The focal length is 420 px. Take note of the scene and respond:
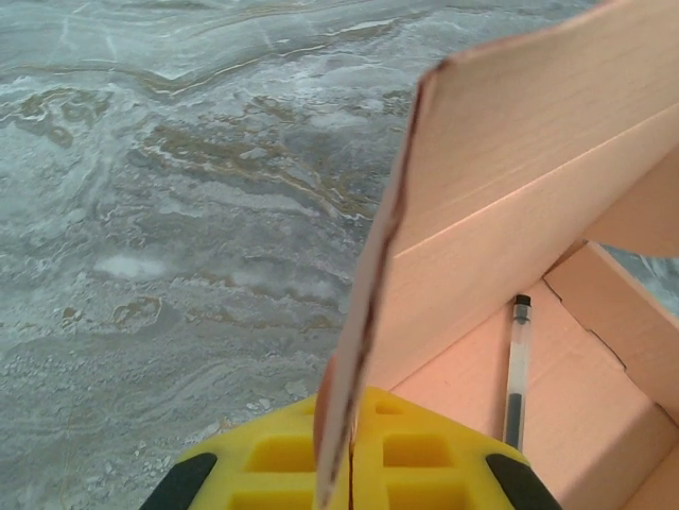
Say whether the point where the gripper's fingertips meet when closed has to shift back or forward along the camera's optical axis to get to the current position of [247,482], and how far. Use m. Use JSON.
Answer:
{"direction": "back", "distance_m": 0.035}

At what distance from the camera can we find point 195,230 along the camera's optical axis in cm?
22.5

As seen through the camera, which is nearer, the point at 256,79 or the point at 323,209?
the point at 323,209

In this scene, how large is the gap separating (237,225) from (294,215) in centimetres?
3.3

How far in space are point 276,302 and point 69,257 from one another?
106 millimetres

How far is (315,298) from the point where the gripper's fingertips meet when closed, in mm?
125

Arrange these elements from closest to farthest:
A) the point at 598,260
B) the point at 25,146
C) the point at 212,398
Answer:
the point at 212,398 < the point at 598,260 < the point at 25,146

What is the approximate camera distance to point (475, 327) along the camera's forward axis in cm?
21.5

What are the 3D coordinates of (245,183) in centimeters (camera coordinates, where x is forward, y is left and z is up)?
(24.4, 5.8, 4.2)

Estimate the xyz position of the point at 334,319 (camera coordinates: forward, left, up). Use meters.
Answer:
(0.211, 0.005, -0.032)

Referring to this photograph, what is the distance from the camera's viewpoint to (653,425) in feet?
0.66

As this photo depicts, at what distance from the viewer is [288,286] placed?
0.22m

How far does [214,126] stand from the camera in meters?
0.26

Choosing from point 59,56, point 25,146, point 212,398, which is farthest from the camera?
point 59,56

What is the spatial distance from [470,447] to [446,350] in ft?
0.48

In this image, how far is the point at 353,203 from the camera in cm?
24.8

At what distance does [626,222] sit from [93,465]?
249 millimetres

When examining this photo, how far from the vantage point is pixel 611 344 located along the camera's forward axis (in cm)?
21.5

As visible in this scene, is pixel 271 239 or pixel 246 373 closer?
pixel 246 373

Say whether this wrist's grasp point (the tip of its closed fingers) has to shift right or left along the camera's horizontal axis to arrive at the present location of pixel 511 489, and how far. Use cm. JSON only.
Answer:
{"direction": "right", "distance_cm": 2.1}

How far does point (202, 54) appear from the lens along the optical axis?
0.29 meters

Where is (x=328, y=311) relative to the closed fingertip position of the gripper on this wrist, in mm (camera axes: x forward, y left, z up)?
(120, 10, 6)

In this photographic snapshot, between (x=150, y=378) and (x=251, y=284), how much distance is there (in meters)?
0.06

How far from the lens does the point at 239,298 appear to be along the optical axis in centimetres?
21.0

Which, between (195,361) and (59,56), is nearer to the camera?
(195,361)

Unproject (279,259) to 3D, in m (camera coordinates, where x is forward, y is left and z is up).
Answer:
(0.223, 0.035, -0.002)

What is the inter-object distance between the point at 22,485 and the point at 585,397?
0.815 feet
